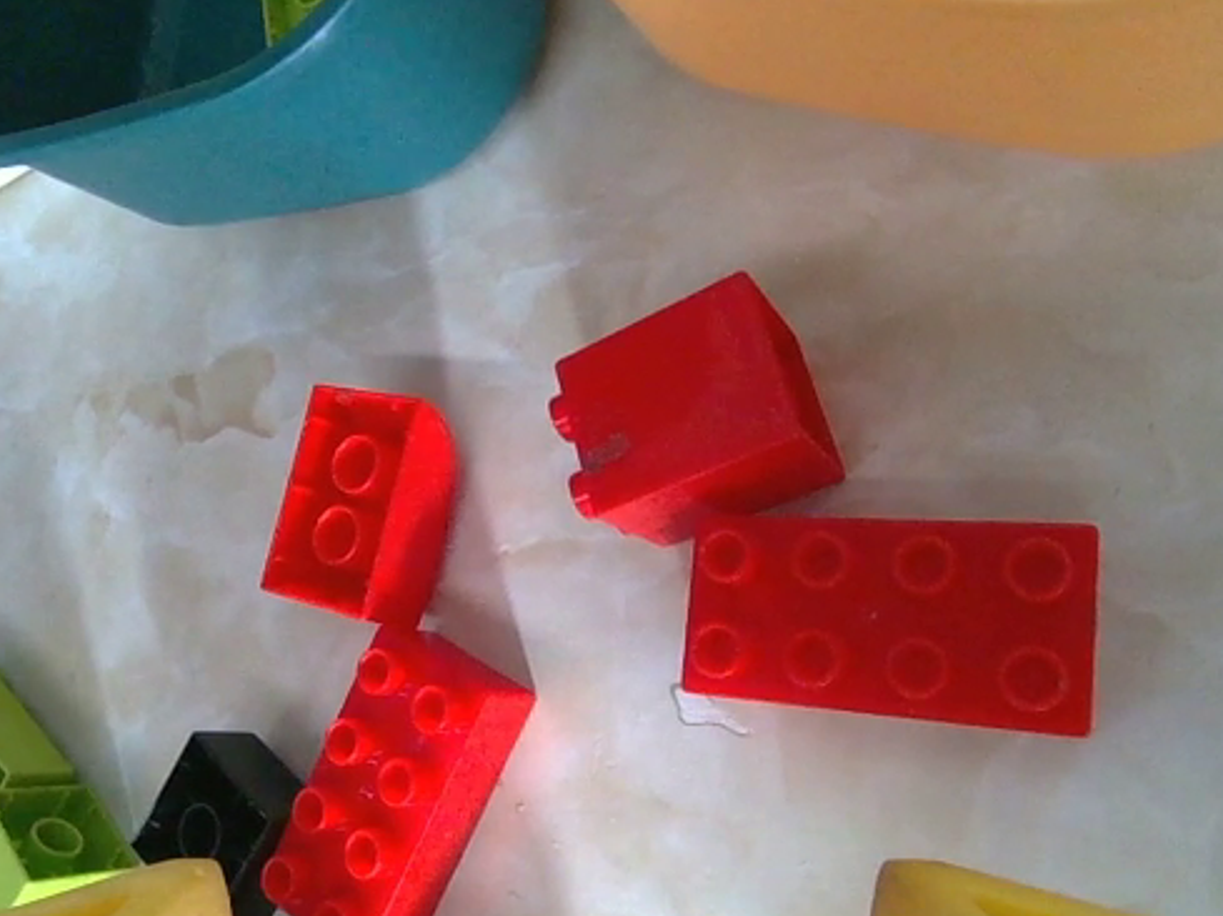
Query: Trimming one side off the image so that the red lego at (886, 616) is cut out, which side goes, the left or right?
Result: Right
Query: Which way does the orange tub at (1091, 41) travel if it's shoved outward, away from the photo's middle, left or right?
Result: Right
